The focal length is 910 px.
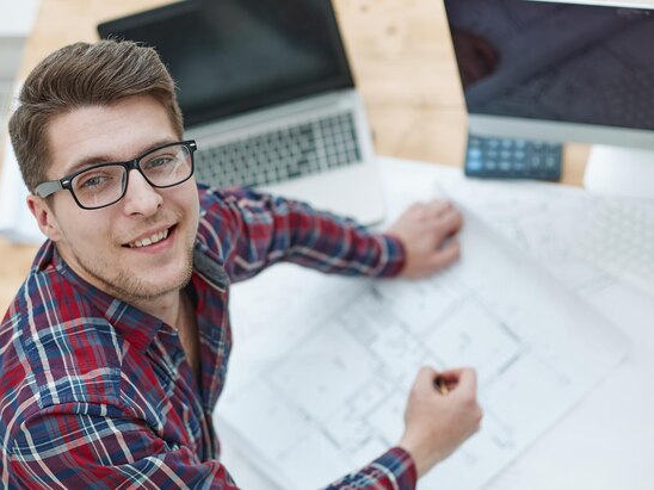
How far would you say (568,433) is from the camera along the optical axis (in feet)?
3.72

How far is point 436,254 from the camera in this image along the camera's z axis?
4.14 feet

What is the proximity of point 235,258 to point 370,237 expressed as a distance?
0.65ft

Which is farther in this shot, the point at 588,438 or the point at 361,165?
the point at 361,165

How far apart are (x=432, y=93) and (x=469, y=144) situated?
126mm

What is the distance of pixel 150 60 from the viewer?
96 centimetres

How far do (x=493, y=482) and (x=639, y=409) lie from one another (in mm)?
201

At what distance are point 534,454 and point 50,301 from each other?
2.00 feet

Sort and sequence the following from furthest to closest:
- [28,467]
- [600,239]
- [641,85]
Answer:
1. [600,239]
2. [641,85]
3. [28,467]

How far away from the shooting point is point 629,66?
3.36 feet

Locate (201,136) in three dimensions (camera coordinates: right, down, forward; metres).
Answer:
(-0.19, -0.16, 1.37)

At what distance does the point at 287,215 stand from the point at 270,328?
176 mm

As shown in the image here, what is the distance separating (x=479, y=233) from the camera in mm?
1274

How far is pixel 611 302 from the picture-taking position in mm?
1197

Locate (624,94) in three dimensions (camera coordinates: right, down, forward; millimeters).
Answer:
(352, -178, 1081)

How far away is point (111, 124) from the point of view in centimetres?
92

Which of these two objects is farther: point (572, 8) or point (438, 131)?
point (438, 131)

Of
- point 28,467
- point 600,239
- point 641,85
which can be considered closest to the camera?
point 28,467

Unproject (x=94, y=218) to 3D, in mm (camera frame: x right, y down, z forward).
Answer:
(-238, -27, 932)

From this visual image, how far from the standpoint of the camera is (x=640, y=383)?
1143mm

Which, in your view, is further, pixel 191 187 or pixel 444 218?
pixel 444 218

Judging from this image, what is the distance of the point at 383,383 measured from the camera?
1209mm

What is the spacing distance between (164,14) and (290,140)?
26cm
